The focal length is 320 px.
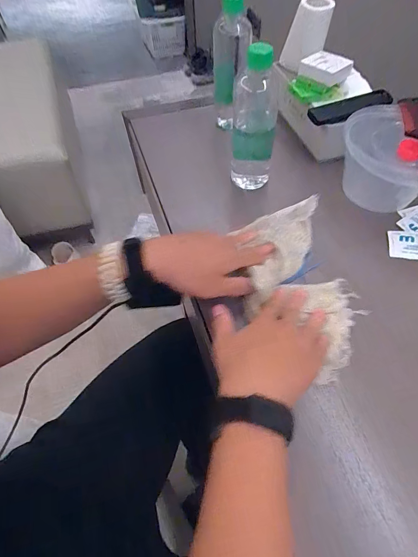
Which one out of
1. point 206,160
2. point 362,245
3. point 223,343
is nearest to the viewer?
point 223,343

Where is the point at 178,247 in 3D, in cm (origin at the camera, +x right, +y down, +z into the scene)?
(-3.2, -3.2, 36.0)

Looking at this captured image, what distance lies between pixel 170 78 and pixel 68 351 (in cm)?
228.1

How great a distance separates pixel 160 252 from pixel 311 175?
49.8 cm

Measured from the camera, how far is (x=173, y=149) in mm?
800

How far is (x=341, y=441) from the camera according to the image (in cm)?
31.0

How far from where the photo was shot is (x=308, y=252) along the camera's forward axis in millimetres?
462

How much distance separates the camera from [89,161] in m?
1.681

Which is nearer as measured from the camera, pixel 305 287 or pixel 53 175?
pixel 305 287

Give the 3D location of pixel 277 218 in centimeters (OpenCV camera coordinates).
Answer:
(10.6, -8.6, 48.4)

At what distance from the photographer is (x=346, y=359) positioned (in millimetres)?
358

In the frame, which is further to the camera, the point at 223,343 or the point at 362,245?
the point at 362,245

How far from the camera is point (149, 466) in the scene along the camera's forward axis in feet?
1.834

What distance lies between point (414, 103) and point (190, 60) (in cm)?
246.3

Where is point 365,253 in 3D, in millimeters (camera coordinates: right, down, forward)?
(232, -34, 459)

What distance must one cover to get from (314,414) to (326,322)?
0.117 m

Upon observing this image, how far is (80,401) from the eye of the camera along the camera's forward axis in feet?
1.878

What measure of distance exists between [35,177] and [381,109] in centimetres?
160.4

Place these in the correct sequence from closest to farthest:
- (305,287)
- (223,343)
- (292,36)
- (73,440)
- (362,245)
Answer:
1. (223,343)
2. (305,287)
3. (362,245)
4. (73,440)
5. (292,36)

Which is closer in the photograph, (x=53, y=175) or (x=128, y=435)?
(x=128, y=435)

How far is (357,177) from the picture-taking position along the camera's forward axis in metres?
0.560

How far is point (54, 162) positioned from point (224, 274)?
1532 millimetres

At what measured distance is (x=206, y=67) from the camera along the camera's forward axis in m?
2.285
